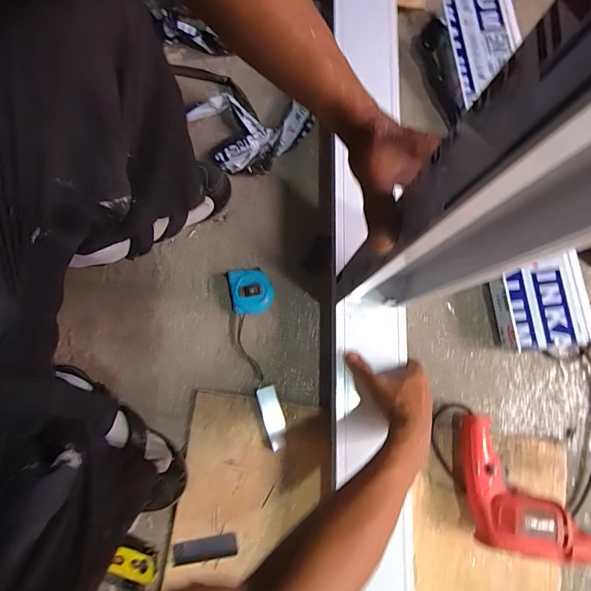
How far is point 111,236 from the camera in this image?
52.1cm

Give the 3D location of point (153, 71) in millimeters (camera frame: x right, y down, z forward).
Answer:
(-131, -207, 359)

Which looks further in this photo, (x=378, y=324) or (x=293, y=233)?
(x=293, y=233)

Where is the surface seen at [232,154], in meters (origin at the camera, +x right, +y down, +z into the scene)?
(-0.103, -0.232, 0.638)

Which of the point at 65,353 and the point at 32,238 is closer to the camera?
the point at 32,238

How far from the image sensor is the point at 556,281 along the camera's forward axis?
1.937 feet

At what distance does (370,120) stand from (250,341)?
398 millimetres

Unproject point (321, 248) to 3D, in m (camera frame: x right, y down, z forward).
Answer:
(0.044, -0.079, 0.654)

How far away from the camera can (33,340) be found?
1.350 feet

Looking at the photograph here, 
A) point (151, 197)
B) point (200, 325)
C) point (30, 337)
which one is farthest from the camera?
point (200, 325)

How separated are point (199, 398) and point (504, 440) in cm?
47.8

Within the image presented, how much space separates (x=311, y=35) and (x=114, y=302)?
50.2 centimetres

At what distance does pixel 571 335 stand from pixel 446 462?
0.875 feet

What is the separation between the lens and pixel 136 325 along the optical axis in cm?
62.2

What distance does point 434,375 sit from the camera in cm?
61.5

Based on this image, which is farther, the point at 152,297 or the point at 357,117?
the point at 152,297

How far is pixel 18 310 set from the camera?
14.25 inches

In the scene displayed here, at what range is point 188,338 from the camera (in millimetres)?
615

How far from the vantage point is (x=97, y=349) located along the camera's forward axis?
2.010ft

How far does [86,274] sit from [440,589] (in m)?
0.721

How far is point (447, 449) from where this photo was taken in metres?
0.591

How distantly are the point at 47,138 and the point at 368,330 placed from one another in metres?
0.430

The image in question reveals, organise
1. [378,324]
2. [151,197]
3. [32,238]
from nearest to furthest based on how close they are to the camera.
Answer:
[32,238]
[151,197]
[378,324]
